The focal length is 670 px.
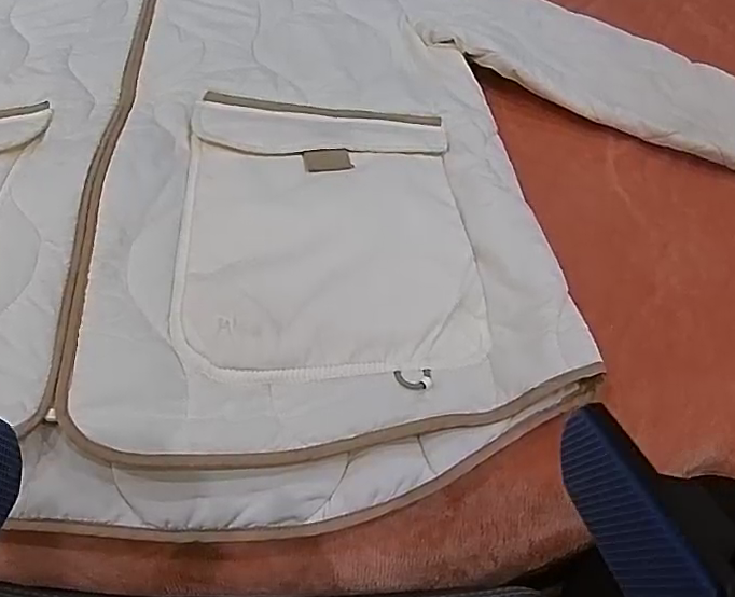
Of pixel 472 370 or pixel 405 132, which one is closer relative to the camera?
pixel 472 370

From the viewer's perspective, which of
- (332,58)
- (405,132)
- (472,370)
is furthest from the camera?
(332,58)

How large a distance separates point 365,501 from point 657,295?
229 mm

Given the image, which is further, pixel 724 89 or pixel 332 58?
pixel 724 89

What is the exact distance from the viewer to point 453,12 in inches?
20.49

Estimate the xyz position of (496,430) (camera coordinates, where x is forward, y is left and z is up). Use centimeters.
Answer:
(30.0, -6.0, -6.2)

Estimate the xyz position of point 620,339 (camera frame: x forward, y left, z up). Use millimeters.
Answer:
(365, -147, -27)

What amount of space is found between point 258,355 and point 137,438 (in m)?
0.066

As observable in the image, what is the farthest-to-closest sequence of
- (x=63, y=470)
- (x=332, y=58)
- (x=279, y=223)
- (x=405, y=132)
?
(x=332, y=58)
(x=405, y=132)
(x=279, y=223)
(x=63, y=470)

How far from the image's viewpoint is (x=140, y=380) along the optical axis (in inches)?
11.18

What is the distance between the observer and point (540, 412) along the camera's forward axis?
307 millimetres

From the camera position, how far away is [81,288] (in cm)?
31.0

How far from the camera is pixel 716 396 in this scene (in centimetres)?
34.8

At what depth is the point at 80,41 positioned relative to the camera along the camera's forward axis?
0.455m

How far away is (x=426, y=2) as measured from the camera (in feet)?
1.736

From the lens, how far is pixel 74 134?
381mm

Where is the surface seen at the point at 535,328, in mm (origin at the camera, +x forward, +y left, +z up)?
(321, -83, -16)

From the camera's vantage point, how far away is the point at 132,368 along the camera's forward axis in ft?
0.943

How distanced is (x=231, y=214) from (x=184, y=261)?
4.0 cm

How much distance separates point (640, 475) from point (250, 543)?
8.56 inches

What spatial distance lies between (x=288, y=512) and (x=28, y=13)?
46.3 cm

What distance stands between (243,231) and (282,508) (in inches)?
5.78

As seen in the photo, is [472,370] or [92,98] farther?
[92,98]
